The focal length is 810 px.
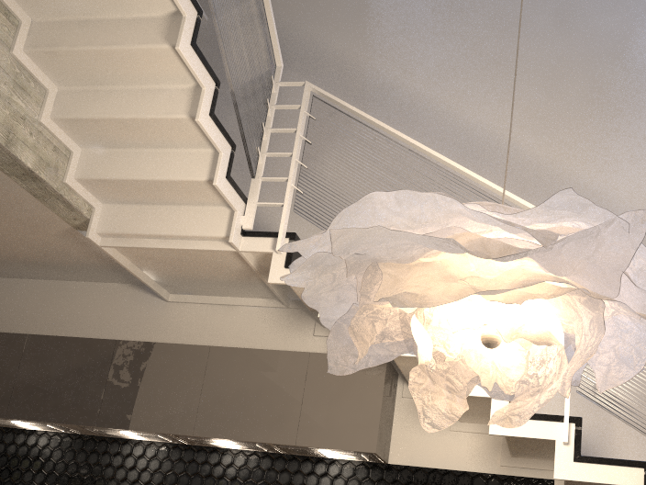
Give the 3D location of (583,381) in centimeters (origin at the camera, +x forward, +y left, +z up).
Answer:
(349, -115, -61)

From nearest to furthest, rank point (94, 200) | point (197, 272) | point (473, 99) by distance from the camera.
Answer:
point (94, 200)
point (197, 272)
point (473, 99)

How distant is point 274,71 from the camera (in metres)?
4.58

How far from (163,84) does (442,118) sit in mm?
2051

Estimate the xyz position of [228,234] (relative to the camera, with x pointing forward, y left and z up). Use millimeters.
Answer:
(4269, 485, 37)

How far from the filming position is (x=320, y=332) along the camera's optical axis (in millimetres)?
4923

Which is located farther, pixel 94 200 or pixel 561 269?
pixel 94 200

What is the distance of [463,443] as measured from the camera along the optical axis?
14.6 ft

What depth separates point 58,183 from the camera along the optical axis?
13.8ft

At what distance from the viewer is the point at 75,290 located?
18.2 ft

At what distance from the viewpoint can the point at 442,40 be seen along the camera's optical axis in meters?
5.60

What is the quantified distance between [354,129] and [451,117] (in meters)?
1.22

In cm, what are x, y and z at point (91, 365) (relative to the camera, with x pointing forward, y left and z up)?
(485, 137, -73)

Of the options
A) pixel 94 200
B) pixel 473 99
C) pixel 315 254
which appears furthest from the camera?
pixel 473 99

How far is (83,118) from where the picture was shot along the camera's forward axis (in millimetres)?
4061

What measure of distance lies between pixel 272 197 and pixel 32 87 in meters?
1.81

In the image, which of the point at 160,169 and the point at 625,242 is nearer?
the point at 625,242

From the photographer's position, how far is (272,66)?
4550 mm

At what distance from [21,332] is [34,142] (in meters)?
1.93

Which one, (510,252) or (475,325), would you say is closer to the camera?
(510,252)

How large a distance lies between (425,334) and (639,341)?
1.92 feet

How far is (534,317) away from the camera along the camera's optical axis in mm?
1905

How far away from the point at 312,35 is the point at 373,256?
169 inches
